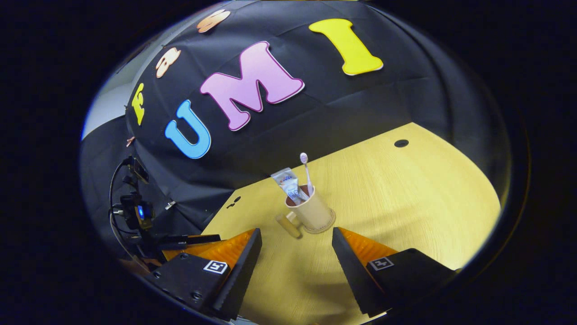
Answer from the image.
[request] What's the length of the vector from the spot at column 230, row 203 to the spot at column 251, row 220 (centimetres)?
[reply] 32.9
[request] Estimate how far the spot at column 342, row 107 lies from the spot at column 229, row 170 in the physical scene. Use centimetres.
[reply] 64.7
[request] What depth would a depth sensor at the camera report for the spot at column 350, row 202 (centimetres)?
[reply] 32.8
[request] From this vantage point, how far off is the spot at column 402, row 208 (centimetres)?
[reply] 21.5
